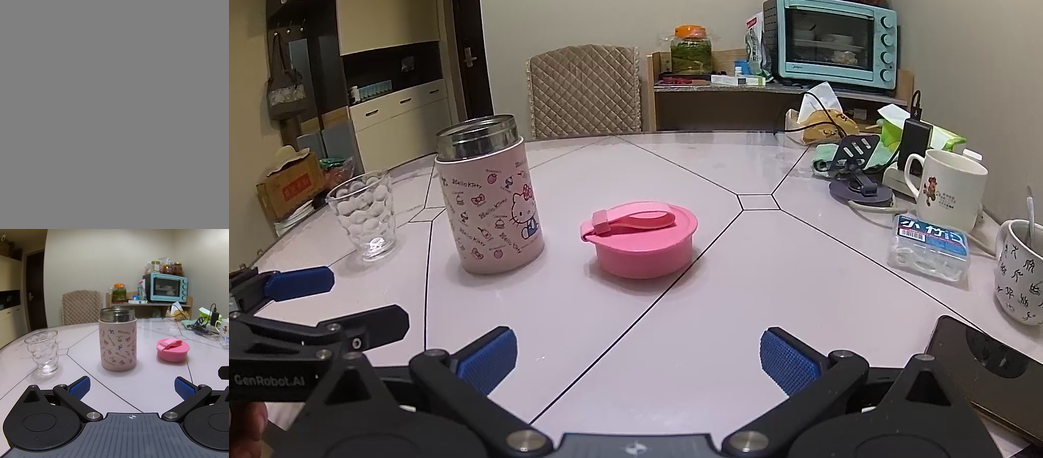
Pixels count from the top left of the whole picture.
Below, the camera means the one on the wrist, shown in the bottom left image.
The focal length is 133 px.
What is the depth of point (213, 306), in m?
1.012
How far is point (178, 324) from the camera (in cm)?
69.6
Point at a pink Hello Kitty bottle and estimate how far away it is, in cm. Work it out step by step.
Pixel: (118, 342)
Edge pixels: (99, 339), (136, 339)
Apparent size = 136 - 99 = 37 px
True size ≈ 8.1 cm
Depth = focal length × true size / apparent size = 133 × 8.1 / 37 = 29.1 cm
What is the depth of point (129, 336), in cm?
27.0
